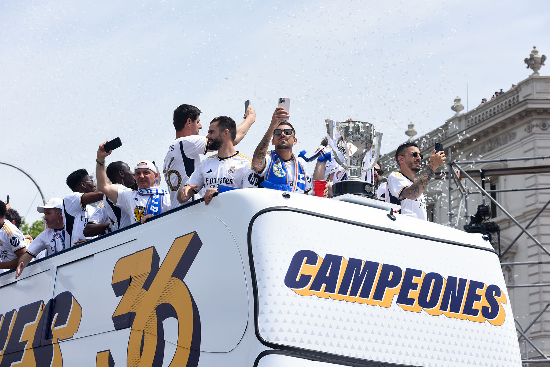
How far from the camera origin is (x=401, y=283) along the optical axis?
3.83 m

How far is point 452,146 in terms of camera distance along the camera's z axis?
30781mm

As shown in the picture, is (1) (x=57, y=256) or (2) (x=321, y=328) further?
(1) (x=57, y=256)

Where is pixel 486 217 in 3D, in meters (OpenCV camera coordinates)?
(4.73, 0.77, 14.42)

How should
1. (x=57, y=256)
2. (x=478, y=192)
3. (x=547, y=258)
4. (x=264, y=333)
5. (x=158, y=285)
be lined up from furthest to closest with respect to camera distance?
1. (x=547, y=258)
2. (x=478, y=192)
3. (x=57, y=256)
4. (x=158, y=285)
5. (x=264, y=333)

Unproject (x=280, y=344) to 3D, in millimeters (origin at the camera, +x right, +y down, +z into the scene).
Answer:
(30, 819, 3273)

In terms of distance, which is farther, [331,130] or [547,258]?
[547,258]

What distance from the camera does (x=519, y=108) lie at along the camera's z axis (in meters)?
28.0

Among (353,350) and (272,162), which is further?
(272,162)

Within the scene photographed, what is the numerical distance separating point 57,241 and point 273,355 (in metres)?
4.06

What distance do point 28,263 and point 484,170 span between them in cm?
947

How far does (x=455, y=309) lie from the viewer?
4012 millimetres

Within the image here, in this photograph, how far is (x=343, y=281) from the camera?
11.8 ft

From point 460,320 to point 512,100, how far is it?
2643 centimetres

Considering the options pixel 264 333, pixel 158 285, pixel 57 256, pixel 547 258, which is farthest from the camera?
pixel 547 258

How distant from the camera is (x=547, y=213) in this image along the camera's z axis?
26.9m

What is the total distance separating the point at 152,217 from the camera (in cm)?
422

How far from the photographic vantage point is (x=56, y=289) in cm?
481

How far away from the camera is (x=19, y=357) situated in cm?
498

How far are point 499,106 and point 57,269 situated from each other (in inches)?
1064

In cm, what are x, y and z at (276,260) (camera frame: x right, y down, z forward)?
(1, 41, 343)

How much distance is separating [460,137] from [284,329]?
28192mm

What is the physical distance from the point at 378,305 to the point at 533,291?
24.1 m
